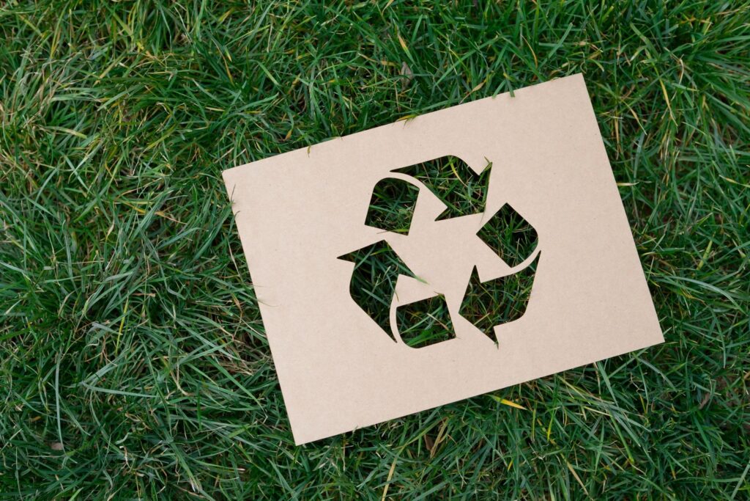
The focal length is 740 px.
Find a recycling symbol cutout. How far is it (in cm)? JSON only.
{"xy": [393, 268], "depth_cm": 59.7}
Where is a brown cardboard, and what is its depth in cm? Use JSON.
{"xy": [442, 257], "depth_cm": 59.3}
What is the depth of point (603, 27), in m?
0.61
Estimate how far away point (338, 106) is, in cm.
60.6
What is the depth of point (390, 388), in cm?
59.0
